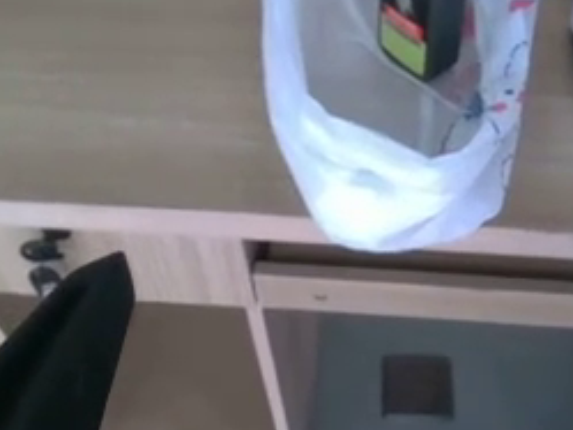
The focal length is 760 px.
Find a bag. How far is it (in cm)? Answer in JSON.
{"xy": [408, 155], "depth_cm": 41.6}
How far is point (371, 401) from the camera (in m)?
1.190
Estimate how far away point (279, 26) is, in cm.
45.3
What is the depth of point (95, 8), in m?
0.621
